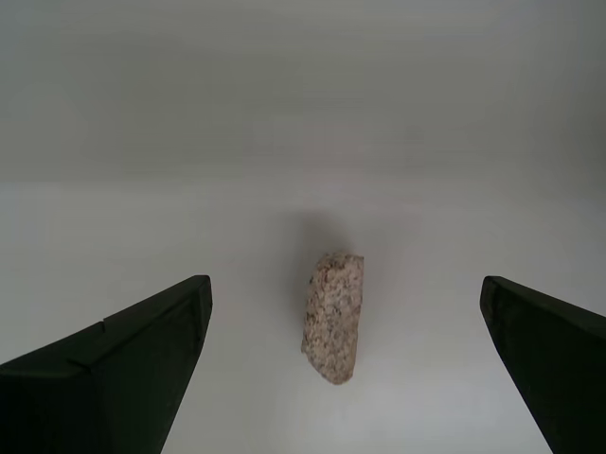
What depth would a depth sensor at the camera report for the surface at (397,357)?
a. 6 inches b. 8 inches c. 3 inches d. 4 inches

b. 8 inches

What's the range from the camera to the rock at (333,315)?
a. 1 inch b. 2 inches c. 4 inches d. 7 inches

d. 7 inches

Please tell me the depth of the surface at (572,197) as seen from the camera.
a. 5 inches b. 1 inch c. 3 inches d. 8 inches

d. 8 inches

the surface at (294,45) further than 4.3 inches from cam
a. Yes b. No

a. Yes

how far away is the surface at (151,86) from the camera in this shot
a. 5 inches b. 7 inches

b. 7 inches

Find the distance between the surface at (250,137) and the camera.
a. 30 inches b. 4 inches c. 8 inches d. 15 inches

c. 8 inches

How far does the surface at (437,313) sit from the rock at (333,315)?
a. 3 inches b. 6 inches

a. 3 inches

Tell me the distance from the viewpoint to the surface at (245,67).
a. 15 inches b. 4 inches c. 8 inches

c. 8 inches

